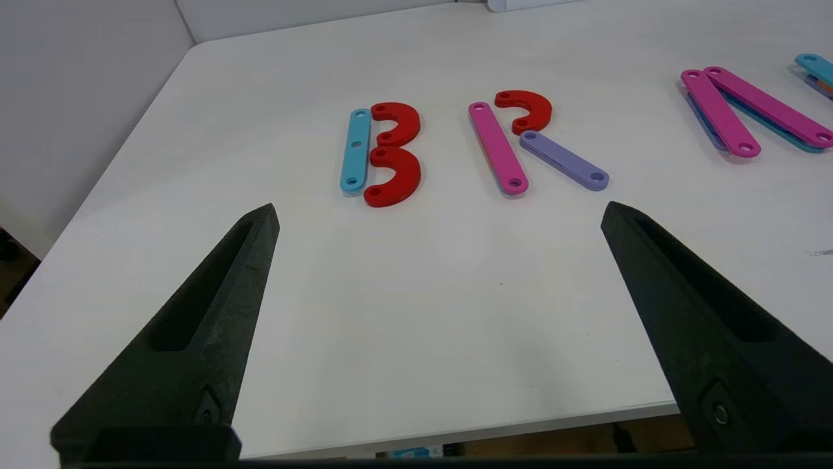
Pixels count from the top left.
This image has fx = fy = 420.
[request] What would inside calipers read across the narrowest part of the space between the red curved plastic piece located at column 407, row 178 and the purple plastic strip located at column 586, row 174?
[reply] 87 millimetres
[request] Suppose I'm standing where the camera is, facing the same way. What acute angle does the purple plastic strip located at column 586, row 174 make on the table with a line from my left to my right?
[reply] 56 deg
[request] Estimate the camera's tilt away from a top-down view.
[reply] 43 deg
